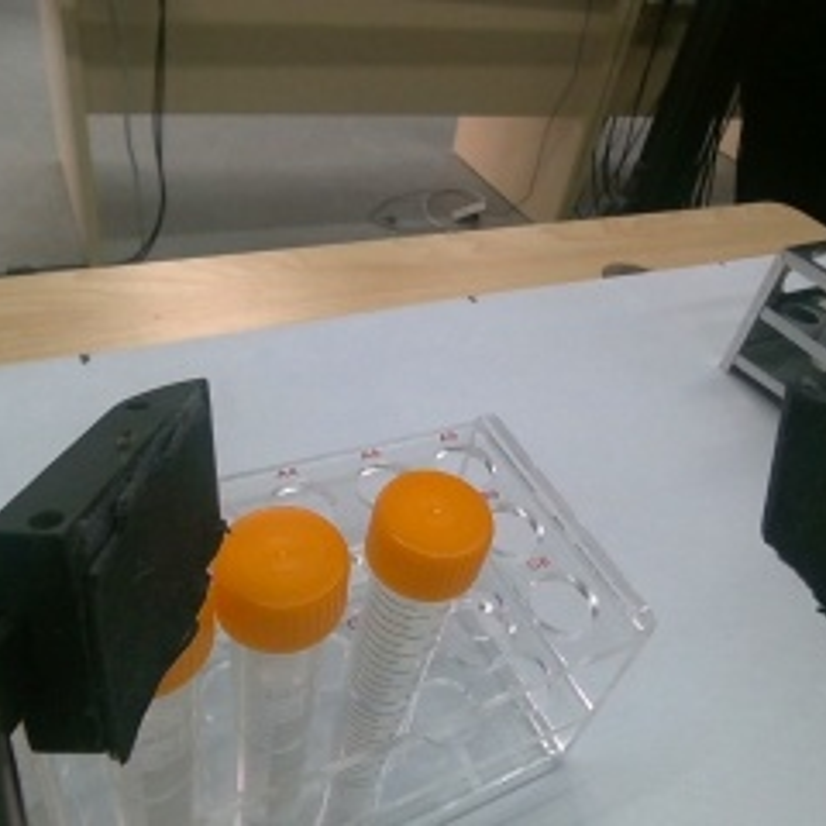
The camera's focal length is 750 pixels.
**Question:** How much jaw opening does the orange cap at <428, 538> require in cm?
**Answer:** 1.9 centimetres

